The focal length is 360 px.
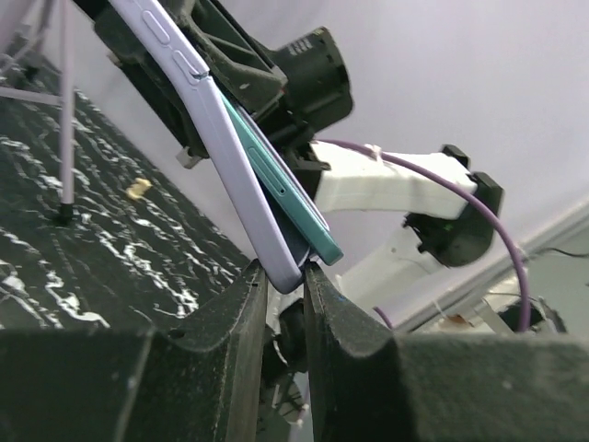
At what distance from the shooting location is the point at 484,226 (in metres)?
0.41

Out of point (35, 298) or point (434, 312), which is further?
point (434, 312)

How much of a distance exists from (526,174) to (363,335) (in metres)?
0.79

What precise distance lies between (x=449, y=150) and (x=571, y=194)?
1.622ft

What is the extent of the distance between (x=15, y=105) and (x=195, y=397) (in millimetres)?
663

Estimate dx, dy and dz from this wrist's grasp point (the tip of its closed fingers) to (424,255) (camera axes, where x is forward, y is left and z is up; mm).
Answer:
(300, -173, -21)

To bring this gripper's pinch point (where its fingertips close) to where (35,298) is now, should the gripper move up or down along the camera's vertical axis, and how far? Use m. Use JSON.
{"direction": "down", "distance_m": 0.062}

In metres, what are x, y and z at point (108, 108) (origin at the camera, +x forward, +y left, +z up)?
(0.728, 0.366, 0.236)

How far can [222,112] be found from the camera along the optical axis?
0.388 ft

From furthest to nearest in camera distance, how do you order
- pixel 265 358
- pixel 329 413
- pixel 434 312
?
1. pixel 434 312
2. pixel 265 358
3. pixel 329 413

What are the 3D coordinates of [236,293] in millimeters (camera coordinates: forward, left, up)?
(104, 15, -20)

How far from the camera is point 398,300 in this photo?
32.64 inches

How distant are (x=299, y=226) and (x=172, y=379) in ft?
0.34

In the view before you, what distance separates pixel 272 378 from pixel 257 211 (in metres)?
0.51

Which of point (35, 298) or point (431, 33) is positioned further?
point (431, 33)

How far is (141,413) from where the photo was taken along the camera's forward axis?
30mm

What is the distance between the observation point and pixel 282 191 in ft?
0.44

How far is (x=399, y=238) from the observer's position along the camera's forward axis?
473mm

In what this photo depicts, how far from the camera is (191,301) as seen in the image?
55.9 cm

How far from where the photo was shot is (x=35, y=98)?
56.6 cm

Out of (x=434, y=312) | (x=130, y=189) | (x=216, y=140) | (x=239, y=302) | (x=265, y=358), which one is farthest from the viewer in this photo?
(x=434, y=312)

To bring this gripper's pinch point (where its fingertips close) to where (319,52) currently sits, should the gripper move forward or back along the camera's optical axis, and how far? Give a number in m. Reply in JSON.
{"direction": "forward", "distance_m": 0.116}

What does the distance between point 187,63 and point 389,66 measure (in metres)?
0.62

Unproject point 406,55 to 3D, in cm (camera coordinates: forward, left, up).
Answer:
(63.7, -21.1, 30.0)

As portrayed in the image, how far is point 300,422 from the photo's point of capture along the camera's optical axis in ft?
1.88

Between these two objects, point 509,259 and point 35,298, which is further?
point 509,259

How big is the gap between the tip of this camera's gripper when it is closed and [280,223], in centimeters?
2.1
